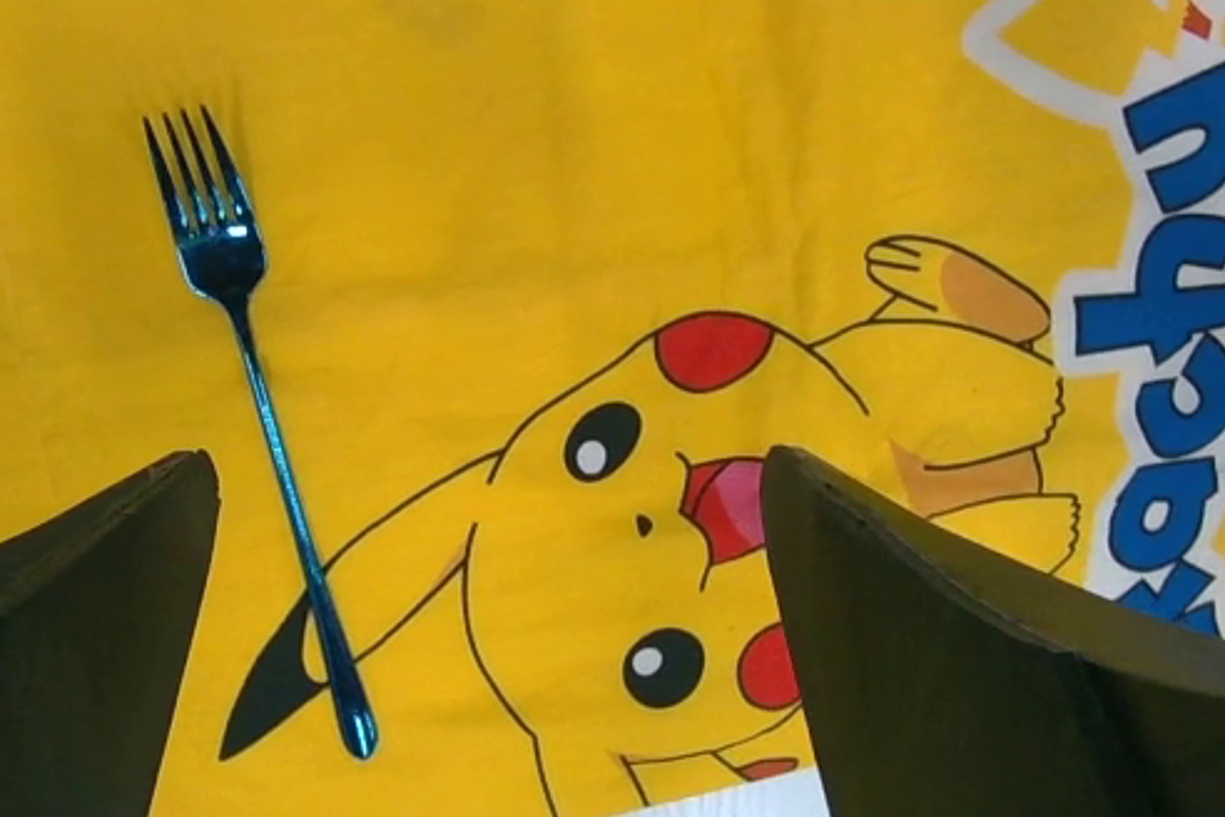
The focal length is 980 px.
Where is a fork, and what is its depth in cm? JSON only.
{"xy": [220, 242], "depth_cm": 28.0}
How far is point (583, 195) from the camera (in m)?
0.297
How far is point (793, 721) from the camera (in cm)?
35.1
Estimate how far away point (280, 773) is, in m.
0.319
